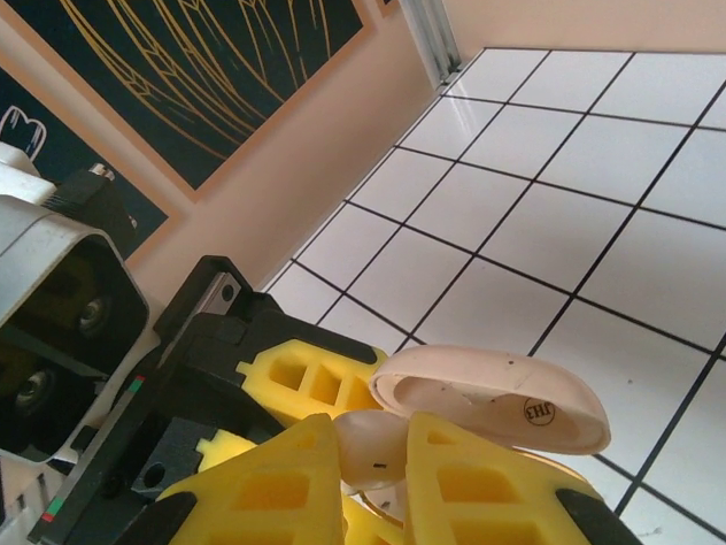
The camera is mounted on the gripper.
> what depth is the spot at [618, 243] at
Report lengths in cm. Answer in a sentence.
In camera coordinates, the spot at [618, 243] has a depth of 37.4cm.
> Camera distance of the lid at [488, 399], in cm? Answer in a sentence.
The estimated depth of the lid at [488, 399] from the camera is 10.5cm.
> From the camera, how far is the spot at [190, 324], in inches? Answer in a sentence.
In camera coordinates, the spot at [190, 324] has a depth of 5.5in.
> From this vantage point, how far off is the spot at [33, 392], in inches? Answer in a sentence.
The range from the camera to the spot at [33, 392] is 3.5in.
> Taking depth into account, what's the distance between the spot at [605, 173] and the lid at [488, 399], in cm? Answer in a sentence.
The spot at [605, 173] and the lid at [488, 399] are 39.1cm apart.
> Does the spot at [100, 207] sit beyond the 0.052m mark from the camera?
Yes
